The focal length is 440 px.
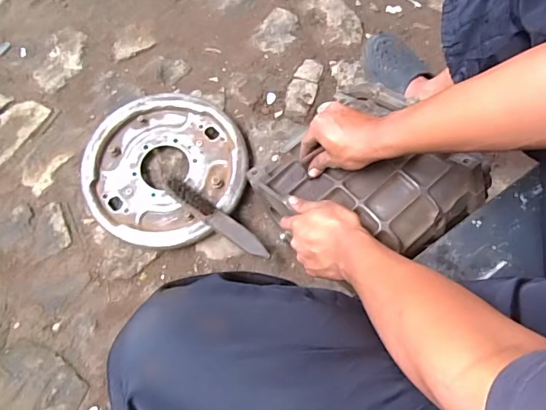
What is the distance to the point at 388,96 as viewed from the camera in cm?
67.3

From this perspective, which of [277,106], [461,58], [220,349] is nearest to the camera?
[220,349]

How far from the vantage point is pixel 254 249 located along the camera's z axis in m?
0.72

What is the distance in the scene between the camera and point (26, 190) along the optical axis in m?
0.83

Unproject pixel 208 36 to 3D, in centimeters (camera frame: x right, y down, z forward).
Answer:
(-14.0, -36.8, 97.2)

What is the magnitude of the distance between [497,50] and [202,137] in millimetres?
503

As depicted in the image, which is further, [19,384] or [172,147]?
[172,147]

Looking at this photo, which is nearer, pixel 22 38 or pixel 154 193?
pixel 154 193

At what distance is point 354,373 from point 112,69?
0.84m

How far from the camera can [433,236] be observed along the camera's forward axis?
0.62 m

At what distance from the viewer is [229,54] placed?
956 mm

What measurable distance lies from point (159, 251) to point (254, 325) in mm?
512

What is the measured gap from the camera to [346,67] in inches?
36.10

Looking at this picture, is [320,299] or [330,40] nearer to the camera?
[320,299]

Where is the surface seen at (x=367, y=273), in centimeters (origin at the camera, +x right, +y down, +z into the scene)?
(8.9, 6.4, 41.5)

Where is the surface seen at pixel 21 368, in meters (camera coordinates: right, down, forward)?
(-0.400, 0.260, 0.700)

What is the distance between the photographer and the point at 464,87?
43.0 cm

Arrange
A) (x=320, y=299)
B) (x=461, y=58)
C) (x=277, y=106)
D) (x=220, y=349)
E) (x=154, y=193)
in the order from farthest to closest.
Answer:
(x=277, y=106), (x=154, y=193), (x=461, y=58), (x=320, y=299), (x=220, y=349)

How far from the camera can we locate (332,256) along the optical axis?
0.53m

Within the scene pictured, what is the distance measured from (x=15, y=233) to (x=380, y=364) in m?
0.72

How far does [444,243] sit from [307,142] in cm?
21.8

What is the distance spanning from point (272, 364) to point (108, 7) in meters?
0.96

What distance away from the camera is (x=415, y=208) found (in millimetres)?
590
